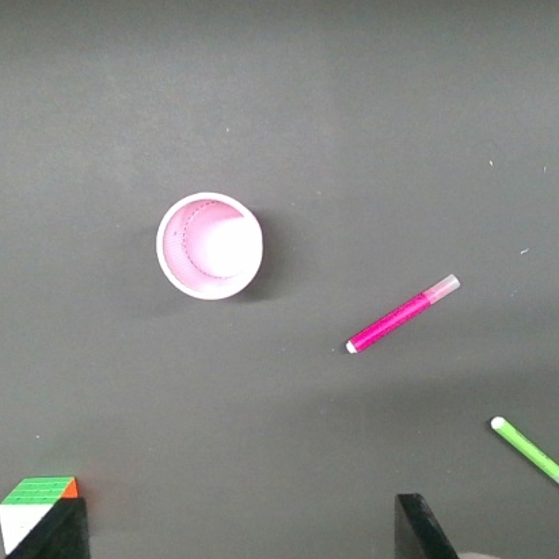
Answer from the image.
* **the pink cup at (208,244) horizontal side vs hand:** Left
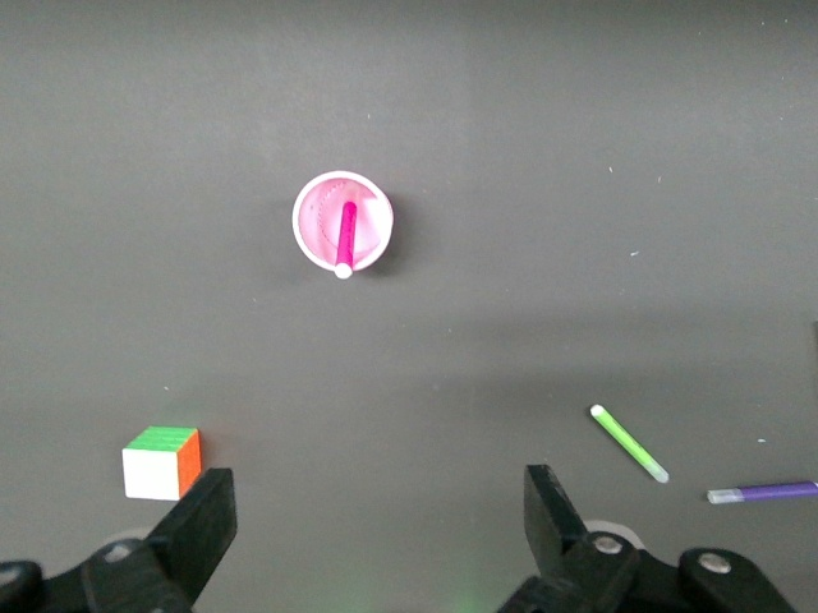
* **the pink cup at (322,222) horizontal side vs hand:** Left
